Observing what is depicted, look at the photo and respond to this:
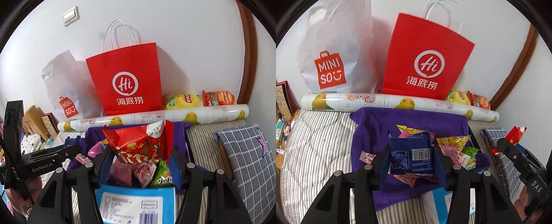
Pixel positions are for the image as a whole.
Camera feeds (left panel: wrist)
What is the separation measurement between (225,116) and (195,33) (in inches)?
13.09

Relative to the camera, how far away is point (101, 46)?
333mm

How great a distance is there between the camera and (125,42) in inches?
12.87

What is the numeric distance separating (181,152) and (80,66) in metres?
0.47

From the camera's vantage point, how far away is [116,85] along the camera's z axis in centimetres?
33.2

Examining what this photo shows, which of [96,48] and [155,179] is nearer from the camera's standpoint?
[155,179]

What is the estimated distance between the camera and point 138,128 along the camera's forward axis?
0.10m

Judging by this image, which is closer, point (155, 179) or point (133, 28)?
point (155, 179)

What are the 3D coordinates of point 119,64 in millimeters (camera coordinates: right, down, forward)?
(-63, -157, 284)

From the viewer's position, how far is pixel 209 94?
0.38 m

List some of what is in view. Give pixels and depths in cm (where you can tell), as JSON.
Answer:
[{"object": "grey checked cloth", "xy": [247, 155]}, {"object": "red snack bag", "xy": [143, 143], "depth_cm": 9.1}, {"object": "blue tissue pack", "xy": [134, 205], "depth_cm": 13.8}]

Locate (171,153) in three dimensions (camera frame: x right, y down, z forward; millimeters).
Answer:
(28, 32, 87)

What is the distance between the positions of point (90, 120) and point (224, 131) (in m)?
0.46

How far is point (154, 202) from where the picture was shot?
138mm

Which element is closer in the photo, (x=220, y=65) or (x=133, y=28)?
(x=133, y=28)

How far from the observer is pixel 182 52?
0.33m

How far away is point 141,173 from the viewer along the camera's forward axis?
218 mm

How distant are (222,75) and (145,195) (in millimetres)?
536
